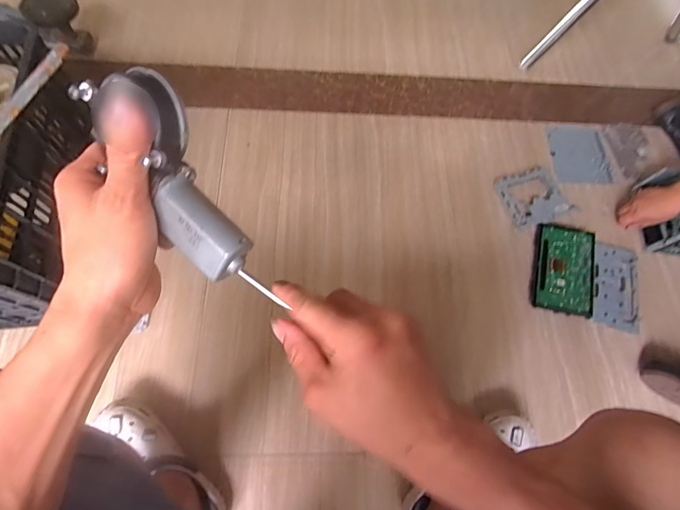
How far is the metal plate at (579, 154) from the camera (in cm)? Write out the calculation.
Opposite edges: (550, 153), (606, 154)
Real size ≈ 14.2 cm
Apparent size = √((606 - 550)² + (154 - 153)²) = 56 px
Focal length ≈ 370 px
Depth = focal length × real size / apparent size = 370 × 14.2 / 56 = 93.8 cm
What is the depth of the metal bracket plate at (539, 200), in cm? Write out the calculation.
Opposite edges: (521, 171), (548, 222)
Real size ≈ 13.7 cm
Apparent size = √((548 - 521)² + (222 - 171)²) = 58 px
Depth = focal length × real size / apparent size = 370 × 13.7 / 58 = 87.4 cm
